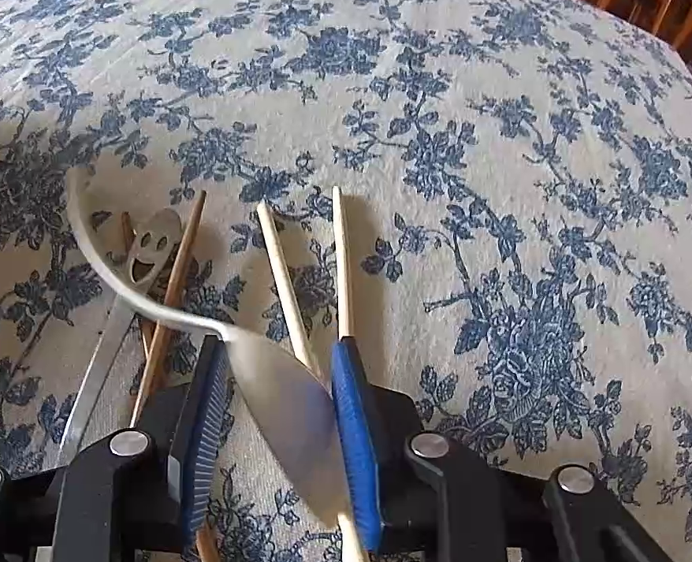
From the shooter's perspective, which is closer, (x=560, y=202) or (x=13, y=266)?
(x=13, y=266)

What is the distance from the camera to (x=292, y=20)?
0.29 meters

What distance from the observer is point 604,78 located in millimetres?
331

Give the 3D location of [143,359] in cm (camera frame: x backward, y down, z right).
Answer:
(-15.5, 2.8, -6.9)

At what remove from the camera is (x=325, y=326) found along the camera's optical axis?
17.5 centimetres

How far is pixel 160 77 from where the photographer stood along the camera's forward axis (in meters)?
0.24

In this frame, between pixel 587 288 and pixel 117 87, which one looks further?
pixel 117 87

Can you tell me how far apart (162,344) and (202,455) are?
0.281 feet

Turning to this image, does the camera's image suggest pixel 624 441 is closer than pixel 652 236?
Yes

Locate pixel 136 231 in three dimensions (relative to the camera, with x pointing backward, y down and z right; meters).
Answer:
(-0.183, -0.019, -0.084)

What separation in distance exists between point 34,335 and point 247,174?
114 millimetres

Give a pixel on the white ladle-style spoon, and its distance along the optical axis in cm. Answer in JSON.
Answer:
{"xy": [282, 396], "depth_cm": 12.0}

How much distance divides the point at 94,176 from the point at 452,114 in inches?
7.56

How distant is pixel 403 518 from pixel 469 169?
0.644ft

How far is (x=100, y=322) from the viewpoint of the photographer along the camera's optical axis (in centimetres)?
15.9

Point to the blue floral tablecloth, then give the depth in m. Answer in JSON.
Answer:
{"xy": [361, 57], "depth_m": 0.278}

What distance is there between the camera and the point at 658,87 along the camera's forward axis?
13.87 inches

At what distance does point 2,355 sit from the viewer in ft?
0.47

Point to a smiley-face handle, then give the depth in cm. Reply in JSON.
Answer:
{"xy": [152, 246], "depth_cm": 18.0}

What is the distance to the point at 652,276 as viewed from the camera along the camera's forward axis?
218 millimetres
